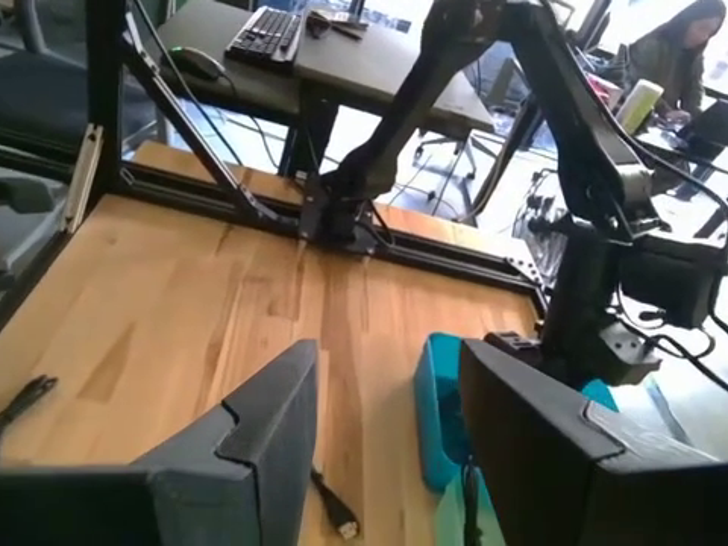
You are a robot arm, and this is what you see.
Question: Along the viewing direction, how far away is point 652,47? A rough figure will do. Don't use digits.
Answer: Two hundred eighty-five centimetres

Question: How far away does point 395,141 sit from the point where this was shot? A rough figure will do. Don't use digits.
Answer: Sixty-eight centimetres

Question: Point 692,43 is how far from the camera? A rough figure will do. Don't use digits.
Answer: Two hundred eighty-seven centimetres

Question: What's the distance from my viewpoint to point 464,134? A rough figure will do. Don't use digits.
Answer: One hundred twelve centimetres

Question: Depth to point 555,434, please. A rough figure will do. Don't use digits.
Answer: Seven centimetres

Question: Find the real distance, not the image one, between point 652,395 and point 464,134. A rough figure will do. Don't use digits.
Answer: One hundred seventy-eight centimetres

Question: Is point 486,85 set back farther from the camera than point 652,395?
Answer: Yes

